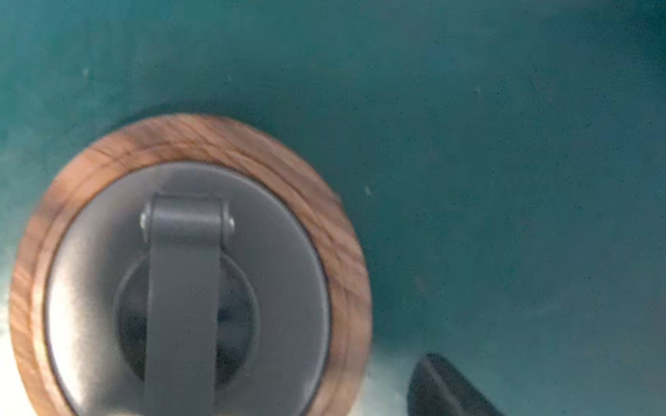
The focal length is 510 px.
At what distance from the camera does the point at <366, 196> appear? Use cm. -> 14.7 centimeters
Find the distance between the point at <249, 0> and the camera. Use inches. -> 5.3 inches
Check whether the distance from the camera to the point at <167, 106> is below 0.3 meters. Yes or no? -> yes
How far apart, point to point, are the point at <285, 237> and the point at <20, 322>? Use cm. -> 6.4 centimeters
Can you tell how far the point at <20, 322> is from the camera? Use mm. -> 110 millimeters
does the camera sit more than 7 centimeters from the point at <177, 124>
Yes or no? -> yes
